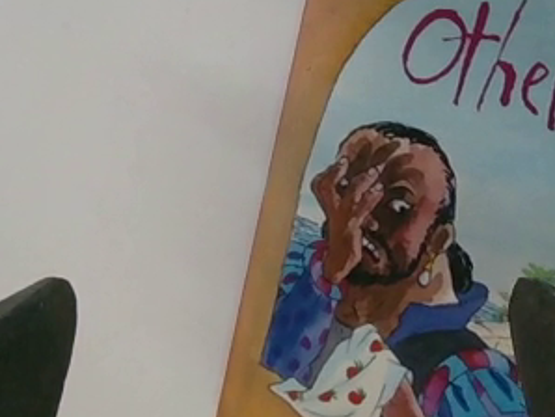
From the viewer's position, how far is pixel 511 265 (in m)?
0.19

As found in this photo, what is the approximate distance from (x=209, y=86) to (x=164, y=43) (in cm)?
2.3

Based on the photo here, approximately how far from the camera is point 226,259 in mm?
247

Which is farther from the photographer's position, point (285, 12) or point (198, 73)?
point (198, 73)

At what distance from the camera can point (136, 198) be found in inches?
10.46

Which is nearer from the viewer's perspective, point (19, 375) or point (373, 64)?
point (19, 375)

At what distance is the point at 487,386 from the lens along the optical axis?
0.657 ft

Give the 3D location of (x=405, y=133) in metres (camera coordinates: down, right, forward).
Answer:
(-0.021, 0.035, 0.200)

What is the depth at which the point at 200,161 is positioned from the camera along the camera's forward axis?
246 millimetres

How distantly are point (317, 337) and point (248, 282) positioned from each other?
0.099 feet

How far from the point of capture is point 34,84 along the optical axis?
28.6 centimetres

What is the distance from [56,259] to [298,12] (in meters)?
0.15

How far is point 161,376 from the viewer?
277 millimetres

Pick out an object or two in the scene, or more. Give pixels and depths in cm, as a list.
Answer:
- orange Othello book [533, 209]: 18.4 cm

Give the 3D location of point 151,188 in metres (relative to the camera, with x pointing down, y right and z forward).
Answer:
(-0.007, -0.044, 0.261)

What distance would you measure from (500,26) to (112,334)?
0.615 ft

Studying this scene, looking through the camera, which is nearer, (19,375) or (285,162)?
(19,375)

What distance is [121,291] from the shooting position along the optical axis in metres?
0.28
